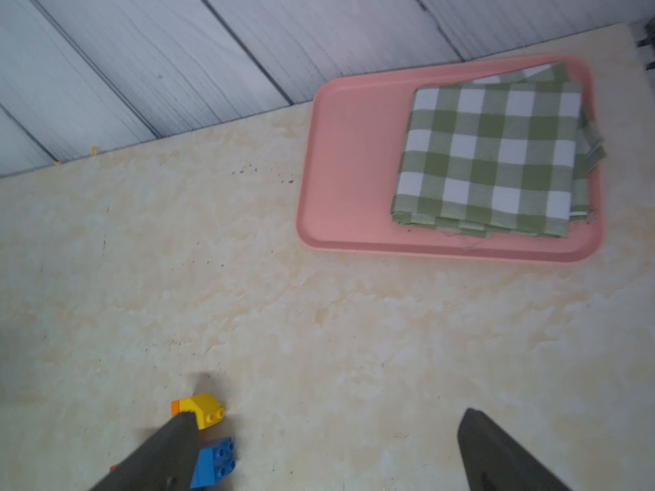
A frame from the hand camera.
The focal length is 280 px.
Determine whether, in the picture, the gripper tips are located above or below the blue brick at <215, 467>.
In the picture, the gripper tips are above the blue brick at <215, 467>.

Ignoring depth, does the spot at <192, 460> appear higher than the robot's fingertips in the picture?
No.

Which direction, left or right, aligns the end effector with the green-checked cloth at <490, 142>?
Looks like right.

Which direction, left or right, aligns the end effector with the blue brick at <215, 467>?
Looks like left.

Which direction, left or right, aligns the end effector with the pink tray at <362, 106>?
Looks like right.

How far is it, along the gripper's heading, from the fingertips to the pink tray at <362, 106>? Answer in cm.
Approx. 32.6 centimetres.

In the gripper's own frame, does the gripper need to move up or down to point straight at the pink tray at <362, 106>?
Move the gripper up.

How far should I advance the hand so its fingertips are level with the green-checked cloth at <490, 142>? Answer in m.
Looks like 0.244 metres.

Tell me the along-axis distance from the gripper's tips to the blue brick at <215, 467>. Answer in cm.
9.6 centimetres.

